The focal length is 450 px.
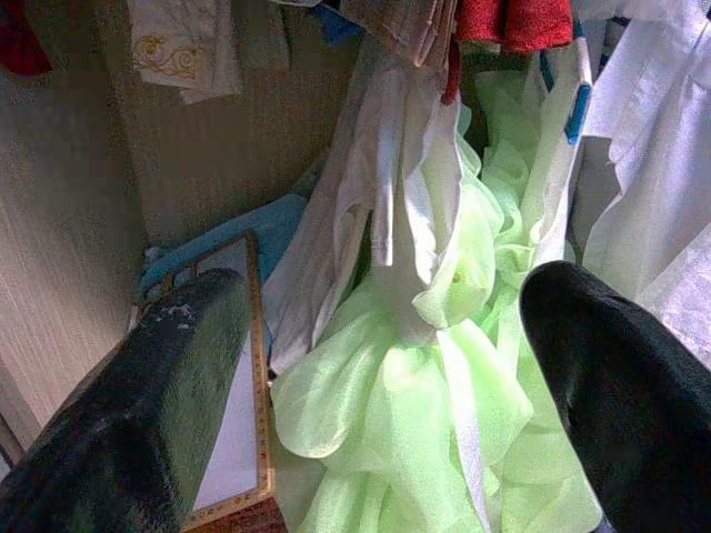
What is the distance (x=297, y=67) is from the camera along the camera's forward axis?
56.8 centimetres

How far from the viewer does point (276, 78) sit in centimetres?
57.3

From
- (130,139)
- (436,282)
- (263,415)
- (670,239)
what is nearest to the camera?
(436,282)

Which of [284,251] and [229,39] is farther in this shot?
[284,251]

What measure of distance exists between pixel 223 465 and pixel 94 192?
0.340m

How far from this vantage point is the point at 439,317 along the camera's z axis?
1.051 ft

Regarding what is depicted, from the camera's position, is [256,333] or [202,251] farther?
[202,251]

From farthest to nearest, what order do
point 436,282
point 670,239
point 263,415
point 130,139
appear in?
1. point 130,139
2. point 263,415
3. point 670,239
4. point 436,282

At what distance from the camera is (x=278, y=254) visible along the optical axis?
0.602 meters

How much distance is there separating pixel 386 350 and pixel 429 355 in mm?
36

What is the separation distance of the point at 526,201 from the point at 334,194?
0.645 ft

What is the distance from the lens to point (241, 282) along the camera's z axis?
0.323 feet

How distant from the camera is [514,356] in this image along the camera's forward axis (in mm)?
428

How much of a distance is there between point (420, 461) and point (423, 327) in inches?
4.02

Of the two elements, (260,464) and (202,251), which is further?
(202,251)

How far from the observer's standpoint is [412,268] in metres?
0.328

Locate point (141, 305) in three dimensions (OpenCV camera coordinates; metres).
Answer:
(-0.298, 0.054, 0.616)

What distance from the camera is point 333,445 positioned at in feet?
1.227

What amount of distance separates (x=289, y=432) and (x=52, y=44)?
0.446 meters

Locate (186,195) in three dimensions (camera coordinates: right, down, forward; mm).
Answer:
(-251, -102, 652)

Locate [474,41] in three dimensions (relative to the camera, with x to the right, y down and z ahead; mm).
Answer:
(54, -104, 207)

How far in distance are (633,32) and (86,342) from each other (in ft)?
2.037

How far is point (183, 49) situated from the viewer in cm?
40.6
